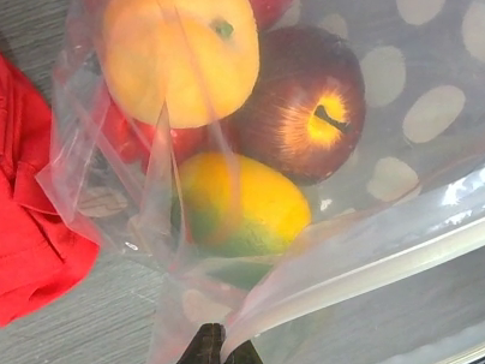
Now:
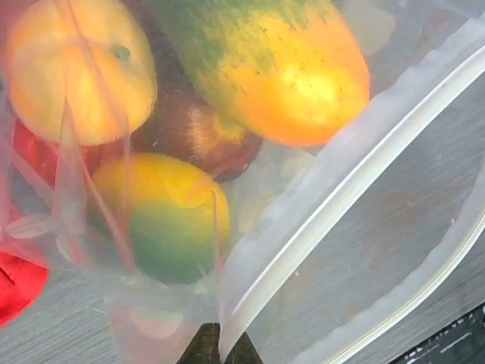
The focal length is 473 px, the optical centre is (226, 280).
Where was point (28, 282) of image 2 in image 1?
[78, 263]
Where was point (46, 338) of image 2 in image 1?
[88, 320]
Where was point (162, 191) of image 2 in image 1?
[244, 197]
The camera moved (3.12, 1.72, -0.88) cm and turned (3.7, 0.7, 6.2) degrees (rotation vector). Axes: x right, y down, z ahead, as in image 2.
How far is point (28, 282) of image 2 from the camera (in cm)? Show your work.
In image 1: (78, 263)
Lens distortion: small
With the camera's turn undone = (78, 263) rotated by (-3.7, -0.7, -6.2) degrees = (72, 310)
Shift in x = 72 - 28 = 44 px
Pixels from centre = 72 - 226 = -154 px
Depth = (focal length * move right - pixels from centre * move ahead) / shift = (473 * 3.12 - (-154) * (-0.88)) / 44 = (1475.76 - 135.52) / 44 = 1340.24 / 44 = 30.5 cm
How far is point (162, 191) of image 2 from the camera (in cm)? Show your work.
In image 1: (244, 197)
Lens distortion: small
With the camera's turn undone = (244, 197) rotated by (-3.7, -0.7, -6.2) degrees = (231, 227)
Shift in x = 231 - 162 = 69 px
Pixels from centre = 231 - 226 = 5 px
Depth = (focal length * move right - pixels from centre * move ahead) / shift = (473 * 3.12 - 5 * (-0.88)) / 69 = (1475.76 - (-4.4)) / 69 = 1480.16 / 69 = 21.5 cm
